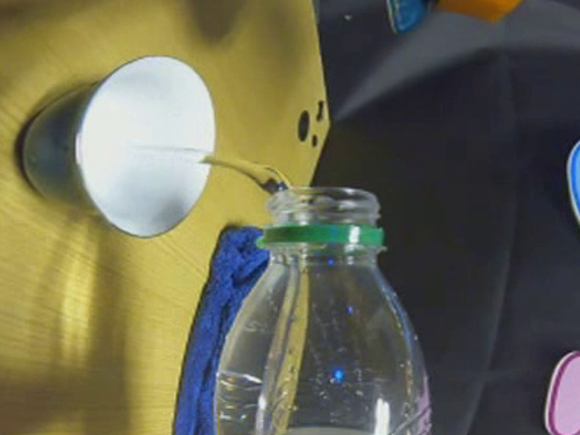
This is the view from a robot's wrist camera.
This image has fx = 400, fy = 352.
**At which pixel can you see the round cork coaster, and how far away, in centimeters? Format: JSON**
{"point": null, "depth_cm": null}

